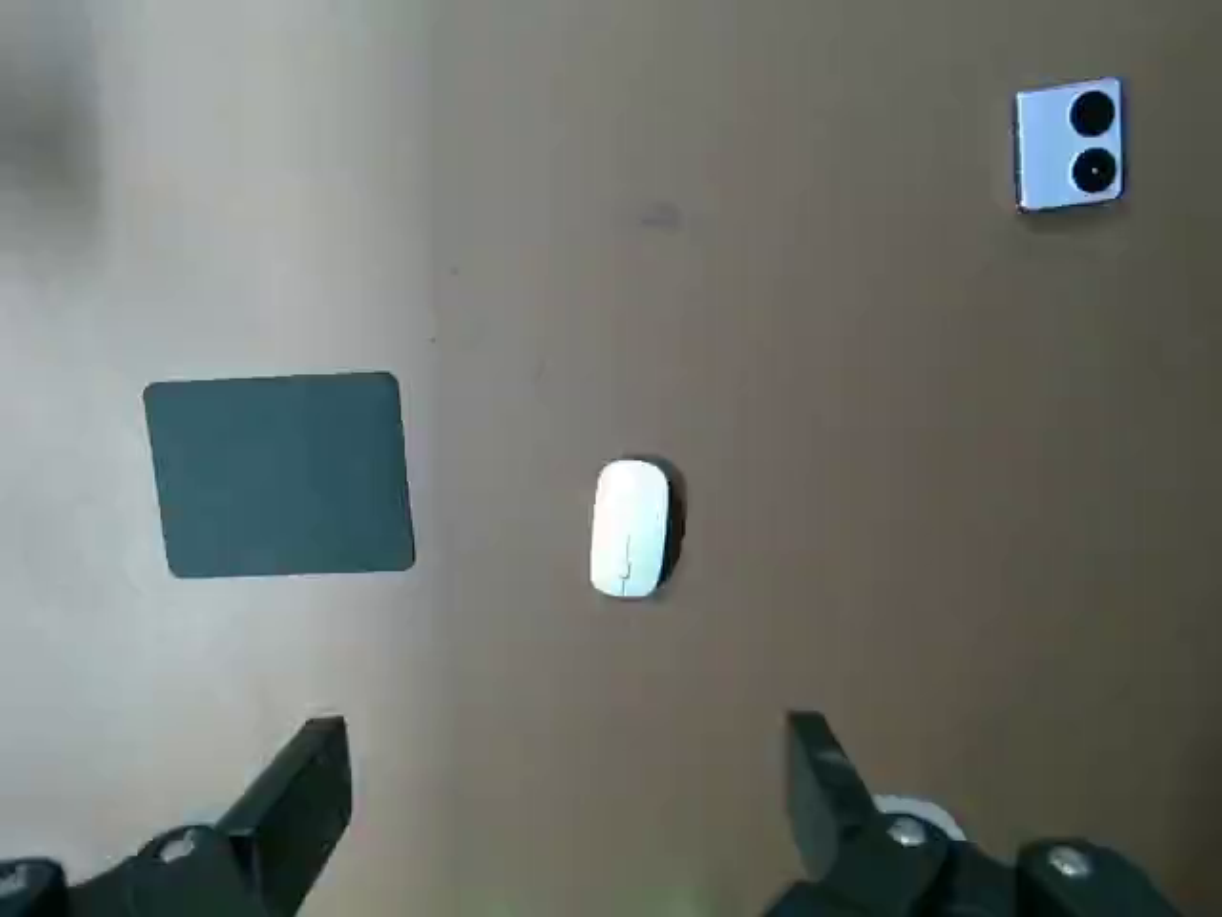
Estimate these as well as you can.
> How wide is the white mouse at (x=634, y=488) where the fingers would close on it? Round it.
Around 6 centimeters across.
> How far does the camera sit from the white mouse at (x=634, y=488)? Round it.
The depth is 58 centimeters.
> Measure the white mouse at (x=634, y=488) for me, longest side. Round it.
Looks like 11 centimeters.
